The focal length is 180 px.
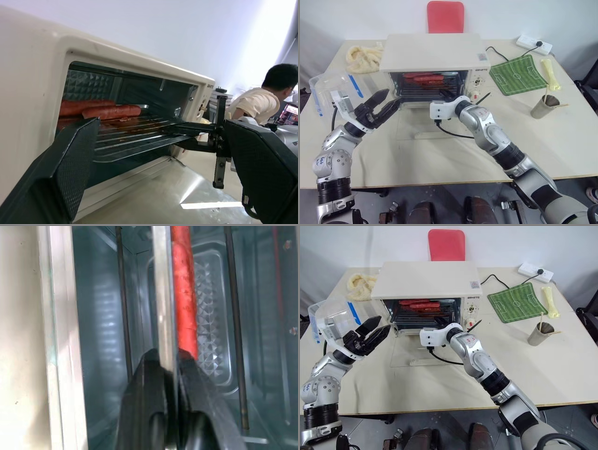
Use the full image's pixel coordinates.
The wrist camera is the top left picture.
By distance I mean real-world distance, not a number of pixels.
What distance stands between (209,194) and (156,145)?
201 mm

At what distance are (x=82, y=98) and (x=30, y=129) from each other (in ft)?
0.928

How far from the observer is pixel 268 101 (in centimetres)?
106.2

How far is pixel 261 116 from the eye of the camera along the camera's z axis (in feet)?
3.516

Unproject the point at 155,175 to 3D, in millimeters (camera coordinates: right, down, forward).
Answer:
(14, 118, 348)

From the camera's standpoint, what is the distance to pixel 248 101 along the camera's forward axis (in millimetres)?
1027

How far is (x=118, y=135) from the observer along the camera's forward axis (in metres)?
0.235

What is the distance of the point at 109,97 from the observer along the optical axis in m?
0.456

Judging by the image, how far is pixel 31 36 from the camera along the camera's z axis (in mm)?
119

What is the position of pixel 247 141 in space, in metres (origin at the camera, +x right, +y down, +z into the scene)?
(0.043, 0.013, 0.080)

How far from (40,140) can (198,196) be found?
29.8 centimetres

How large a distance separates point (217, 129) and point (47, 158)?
10.40 inches

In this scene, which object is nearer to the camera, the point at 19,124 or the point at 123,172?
the point at 19,124

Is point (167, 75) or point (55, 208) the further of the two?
point (167, 75)

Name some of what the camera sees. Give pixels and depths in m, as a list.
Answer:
- sausage tray (135, 136): 0.250 m

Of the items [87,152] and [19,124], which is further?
[19,124]

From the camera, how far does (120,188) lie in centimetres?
27.7

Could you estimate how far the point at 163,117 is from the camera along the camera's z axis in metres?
0.360
